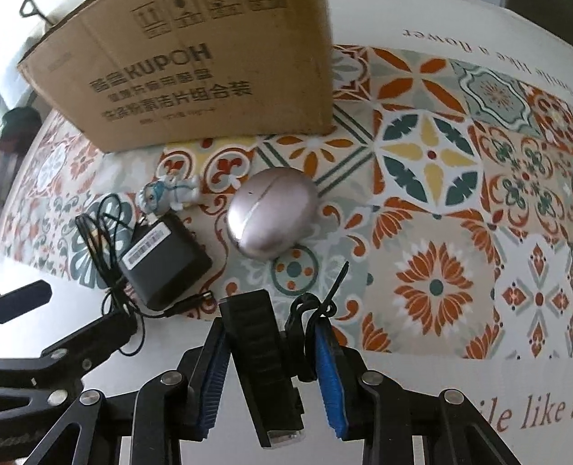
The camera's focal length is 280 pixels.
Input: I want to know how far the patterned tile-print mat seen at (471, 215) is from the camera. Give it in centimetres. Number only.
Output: 16.4
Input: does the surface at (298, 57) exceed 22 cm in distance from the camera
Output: No.
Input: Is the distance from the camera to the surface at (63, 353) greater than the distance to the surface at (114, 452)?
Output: Yes.
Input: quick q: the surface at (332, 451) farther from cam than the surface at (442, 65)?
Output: No.
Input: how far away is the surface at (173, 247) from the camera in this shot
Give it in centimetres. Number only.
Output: 16.3
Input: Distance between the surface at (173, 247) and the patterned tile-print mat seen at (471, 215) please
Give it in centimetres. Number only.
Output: 20.0
